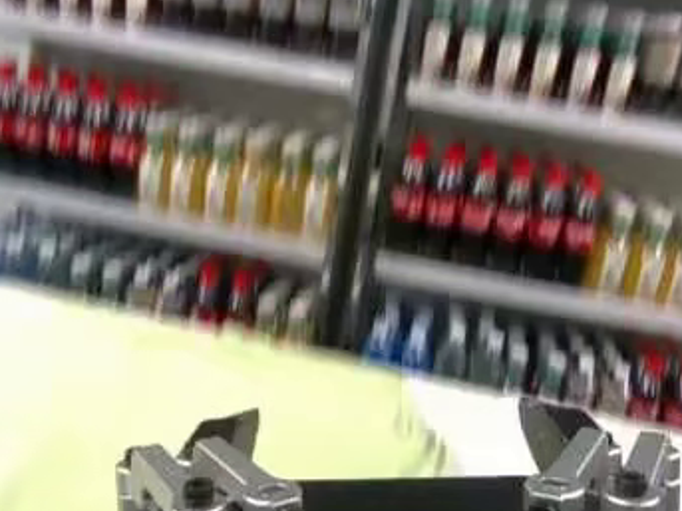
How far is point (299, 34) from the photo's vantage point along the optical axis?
1379 mm

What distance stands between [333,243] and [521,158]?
18.46 inches

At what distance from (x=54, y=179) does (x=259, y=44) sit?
570 millimetres

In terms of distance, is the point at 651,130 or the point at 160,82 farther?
the point at 160,82

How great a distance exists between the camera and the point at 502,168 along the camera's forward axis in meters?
1.468

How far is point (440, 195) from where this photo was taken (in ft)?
4.543

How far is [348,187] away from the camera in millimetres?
1350

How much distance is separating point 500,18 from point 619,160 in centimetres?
47.0

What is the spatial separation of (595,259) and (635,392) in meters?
0.287

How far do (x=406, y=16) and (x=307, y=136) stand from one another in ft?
1.370

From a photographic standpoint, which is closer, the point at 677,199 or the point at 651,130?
the point at 651,130

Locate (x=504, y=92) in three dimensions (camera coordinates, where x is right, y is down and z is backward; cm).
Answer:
(32.8, -32.5, -131.3)

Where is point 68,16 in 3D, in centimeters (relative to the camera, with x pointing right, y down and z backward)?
(-57.0, -50.0, -142.9)

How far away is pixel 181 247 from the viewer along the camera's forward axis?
1570mm

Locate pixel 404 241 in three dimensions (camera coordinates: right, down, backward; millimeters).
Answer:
(141, -30, -1442)

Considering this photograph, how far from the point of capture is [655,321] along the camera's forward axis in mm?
1328

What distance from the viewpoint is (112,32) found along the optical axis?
1400 mm

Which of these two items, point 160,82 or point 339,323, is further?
point 160,82

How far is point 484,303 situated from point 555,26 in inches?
22.78

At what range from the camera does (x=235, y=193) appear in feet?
4.824

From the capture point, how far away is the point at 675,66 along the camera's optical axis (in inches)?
48.72
